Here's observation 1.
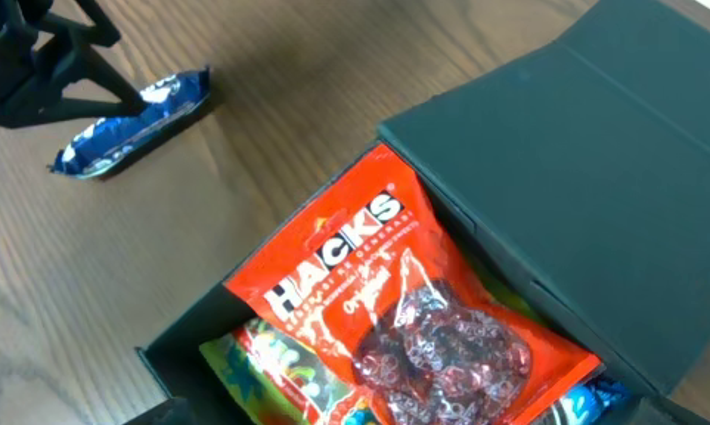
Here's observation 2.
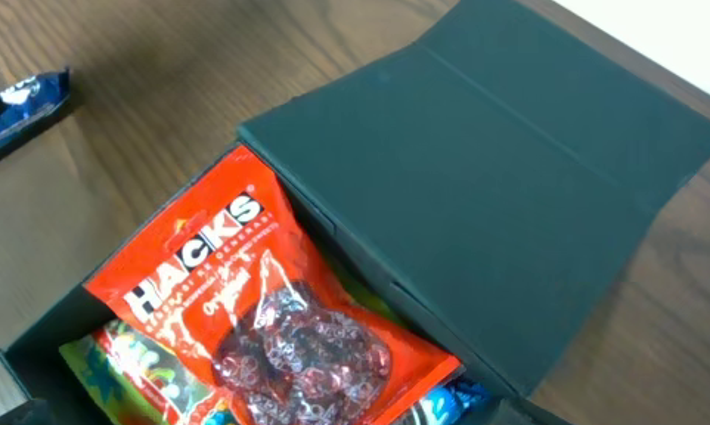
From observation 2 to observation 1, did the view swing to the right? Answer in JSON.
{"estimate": "no"}
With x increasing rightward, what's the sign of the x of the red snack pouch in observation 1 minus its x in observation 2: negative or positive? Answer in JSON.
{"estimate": "positive"}
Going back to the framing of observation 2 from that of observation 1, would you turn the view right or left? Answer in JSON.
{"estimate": "right"}
